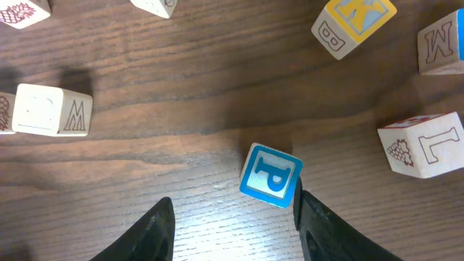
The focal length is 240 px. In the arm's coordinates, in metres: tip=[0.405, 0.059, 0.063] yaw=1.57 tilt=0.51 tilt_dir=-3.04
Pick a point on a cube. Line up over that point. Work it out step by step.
Cube: pixel (52, 112)
Spot straight below the gripper: (235, 187)
Offset right in the picture ≈ -0.112 m
Offset up in the picture ≈ 0.048 m
Picture right, in the arm's axes = (cos(yaw), sin(yaw)) = (cos(1.57), sin(1.57)) = (0.001, 1.000)
Picture up, in the arm's axes = (-sin(yaw), cos(yaw)) = (-1.000, 0.001)
Move = offset right × picture right + offset up × picture up = -0.112 × (0.001, 1.000) + 0.048 × (-1.000, 0.001) = (-0.048, -0.112) m
Goal = tip + move = (0.405, 0.059) + (-0.048, -0.112) = (0.357, -0.053) m
Distance to move = √((-0.048)² + (-0.112)²) = 0.122 m
Lined up before moving (within 0.02 m)? 0.122 ≥ 0.02, so no
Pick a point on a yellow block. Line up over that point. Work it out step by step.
Yellow block: pixel (359, 15)
Spot straight below the gripper: (235, 187)
Offset right in the picture ≈ 0.072 m
Offset up in the picture ≈ 0.103 m
Picture right, in the arm's axes = (cos(yaw), sin(yaw)) = (cos(1.57), sin(1.57)) = (0.001, 1.000)
Picture up, in the arm's axes = (-sin(yaw), cos(yaw)) = (-1.000, 0.001)
Move = offset right × picture right + offset up × picture up = 0.072 × (0.001, 1.000) + 0.103 × (-1.000, 0.001) = (-0.103, 0.072) m
Goal = tip + move = (0.405, 0.059) + (-0.103, 0.072) = (0.302, 0.131) m
Distance to move = √((-0.103)² + 0.072²) = 0.126 m
Lined up before moving (within 0.02 m)? 0.126 ≥ 0.02, so no
